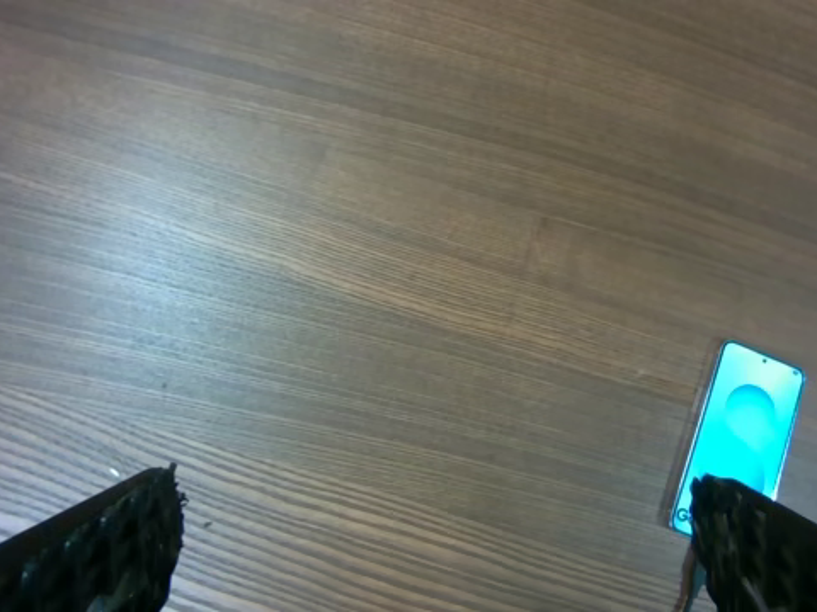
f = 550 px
the phone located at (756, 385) left-right offset from the gripper axis (centimetres; use signs: + is right)	23.1
